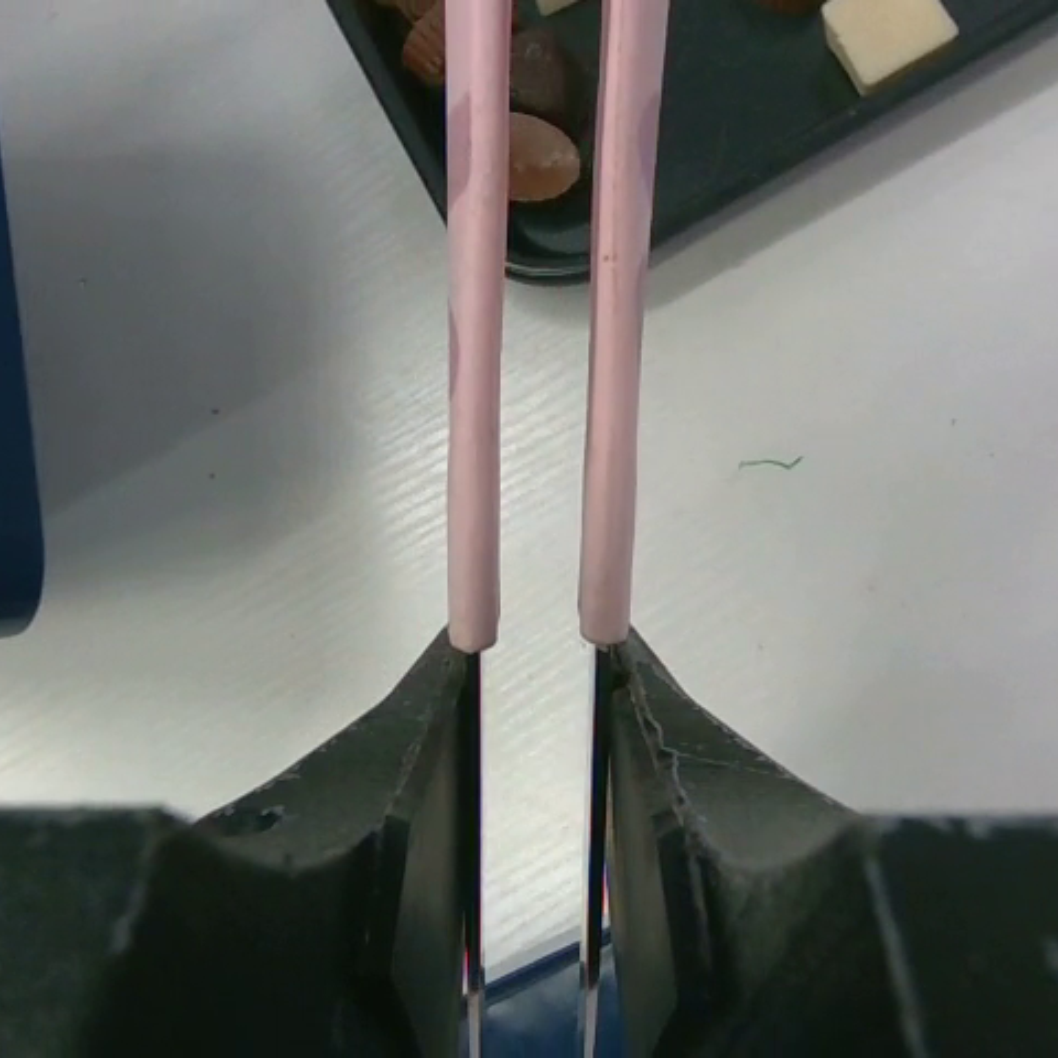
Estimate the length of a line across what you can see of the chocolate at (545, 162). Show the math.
True size ~ 2.2 cm
Edge pixels: (545, 122), (545, 199)
Size in the image = 199 - 122 = 77 px
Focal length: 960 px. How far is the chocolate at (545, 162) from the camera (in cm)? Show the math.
Depth = focal length * true size / size in the image = 960 * 2.2 / 77 = 27.4 cm
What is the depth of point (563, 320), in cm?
28.0
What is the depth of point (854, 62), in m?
0.255
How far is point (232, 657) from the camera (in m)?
0.288
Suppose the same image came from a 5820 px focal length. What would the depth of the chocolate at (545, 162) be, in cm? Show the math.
Depth = focal length * true size / size in the image = 5820 * 2.2 / 77 = 166.3 cm
